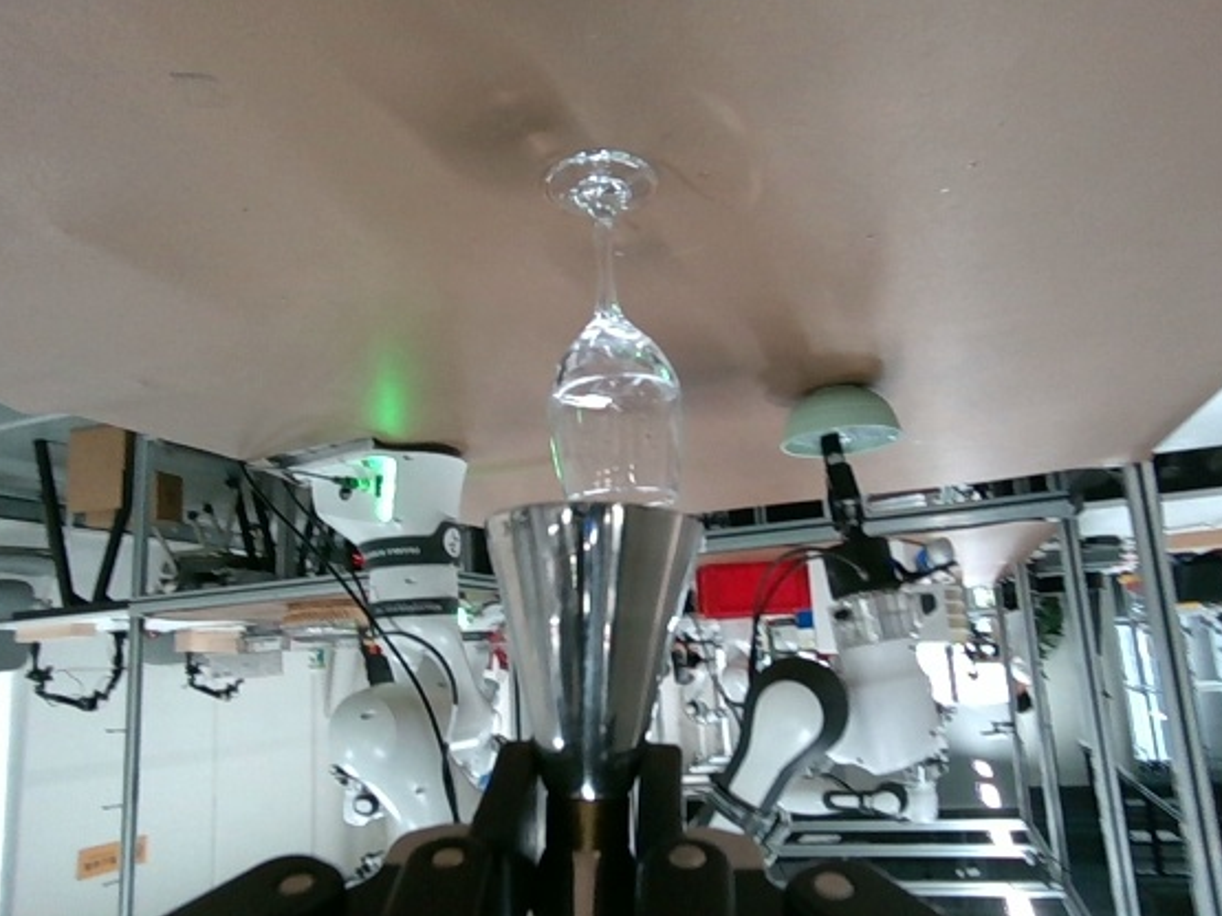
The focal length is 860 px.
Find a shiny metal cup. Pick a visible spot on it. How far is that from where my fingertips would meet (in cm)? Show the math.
Where the fingertips would meet: pixel (587, 825), depth ≈ 16.4 cm
Shiny metal cup: pixel (593, 575), depth ≈ 13.9 cm
Forward = object depth - fingertip depth = 13.9 - 16.4 = -2.5 cm
Right of the fingertips ≈ 0.3 cm
Down from the fingertips ≈ -5.0 cm
Total distance = √(forward² + right² + down²) = √((-2.5)² + 0.3² + (-5.0)²) = 5.6 cm
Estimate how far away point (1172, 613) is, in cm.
140.1
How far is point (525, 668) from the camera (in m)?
0.146
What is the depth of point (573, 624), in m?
0.140
